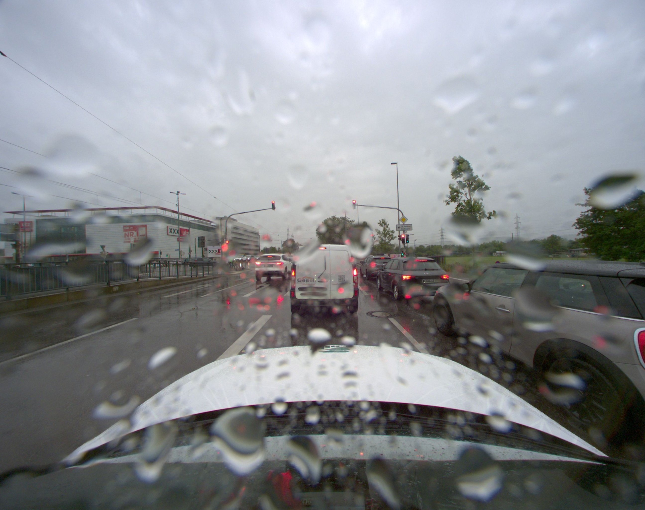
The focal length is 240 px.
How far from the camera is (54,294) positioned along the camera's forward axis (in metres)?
7.32

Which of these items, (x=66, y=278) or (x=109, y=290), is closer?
(x=66, y=278)

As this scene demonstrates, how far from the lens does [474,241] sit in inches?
648

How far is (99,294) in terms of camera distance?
8759 millimetres

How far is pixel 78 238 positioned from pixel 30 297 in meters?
17.1

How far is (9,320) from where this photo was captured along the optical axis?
19.3ft

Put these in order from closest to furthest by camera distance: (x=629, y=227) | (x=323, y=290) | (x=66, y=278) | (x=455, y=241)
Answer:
(x=323, y=290) → (x=66, y=278) → (x=455, y=241) → (x=629, y=227)

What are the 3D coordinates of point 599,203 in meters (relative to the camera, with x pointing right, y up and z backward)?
(34.93, 6.32, -30.97)

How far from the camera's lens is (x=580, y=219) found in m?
31.1

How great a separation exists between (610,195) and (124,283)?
46946 mm

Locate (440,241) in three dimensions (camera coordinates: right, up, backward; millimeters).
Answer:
(10383, 1131, -22112)

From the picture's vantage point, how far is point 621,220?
2795cm

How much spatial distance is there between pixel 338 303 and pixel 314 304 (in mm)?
579

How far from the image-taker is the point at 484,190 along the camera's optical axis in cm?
1625

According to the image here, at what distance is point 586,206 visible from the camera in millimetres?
31050

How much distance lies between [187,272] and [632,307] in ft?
55.2

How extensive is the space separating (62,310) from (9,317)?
108cm

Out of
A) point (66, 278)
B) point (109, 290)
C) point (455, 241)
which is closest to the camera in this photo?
point (66, 278)

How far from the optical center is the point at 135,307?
10.5 meters

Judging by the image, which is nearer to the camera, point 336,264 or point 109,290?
point 336,264

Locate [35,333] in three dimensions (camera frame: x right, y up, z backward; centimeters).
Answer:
(-829, -223, -686)

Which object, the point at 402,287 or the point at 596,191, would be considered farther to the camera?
the point at 596,191

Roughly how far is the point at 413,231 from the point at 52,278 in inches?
903
